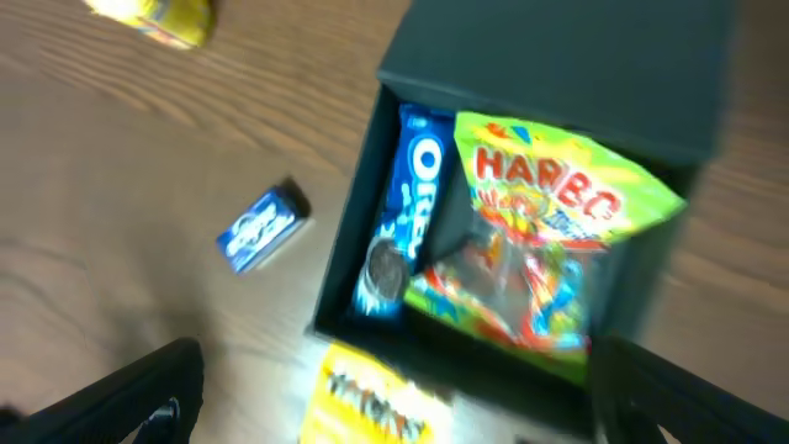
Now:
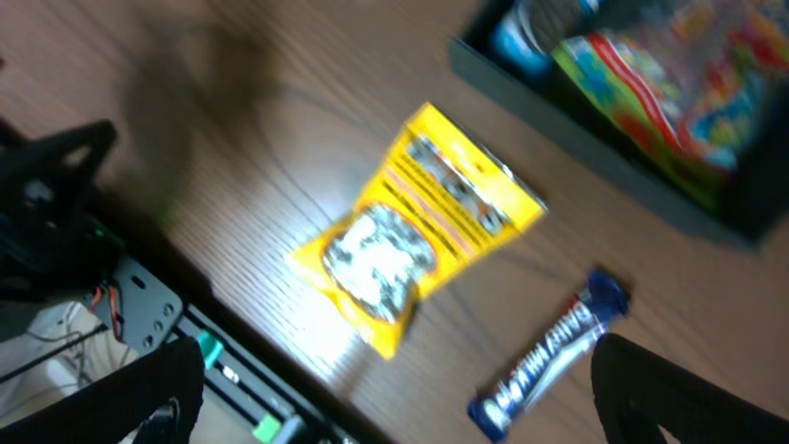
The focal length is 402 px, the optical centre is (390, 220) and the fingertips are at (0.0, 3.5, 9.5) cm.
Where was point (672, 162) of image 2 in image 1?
[536, 354]
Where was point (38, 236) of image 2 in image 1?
out of view
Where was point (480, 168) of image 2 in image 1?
[388, 385]
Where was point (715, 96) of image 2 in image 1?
[543, 293]
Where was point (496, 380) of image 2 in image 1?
out of view
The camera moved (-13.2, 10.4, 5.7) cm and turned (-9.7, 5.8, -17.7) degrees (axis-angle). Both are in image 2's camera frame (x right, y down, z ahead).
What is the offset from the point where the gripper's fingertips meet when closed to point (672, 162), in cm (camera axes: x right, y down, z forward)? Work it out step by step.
Match in image 1: (536, 354)
Lens distortion: small
Without the rotation = (536, 354) rotated by (9.7, -5.8, 17.7) degrees = (453, 309)
Shift in x = 453 - 672 = -219 px
Pixels from centre = 453 - 390 = 63 px
Depth = (focal length * move right - pixels from centre * move ahead) / shift = (402 * (-13.2) - 63 * 5.7) / (-219) = (-5306.4 - 359.1) / (-219) = -5665.5 / (-219) = 25.9 cm
Right of the camera: about 18.4 cm
Down from the camera: about -3.8 cm
Offset = (right, down, depth) - fingertips = (18.4, -3.8, 25.9) - (0.0, 3.5, 9.5) = (18.4, -7.3, 16.4) cm
Would the fingertips close on that exact spot? no
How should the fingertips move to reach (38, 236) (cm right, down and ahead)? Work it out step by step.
Match in image 1: out of view, so can't triangulate
Depth by eye: about 20.7 cm
Right of the camera: about -18.4 cm
Down from the camera: about 0.8 cm
Offset = (right, down, depth) - fingertips = (-18.4, 0.8, 20.7) - (0.0, 3.5, 9.5) = (-18.4, -2.7, 11.2) cm
Would the fingertips close on that exact spot? no
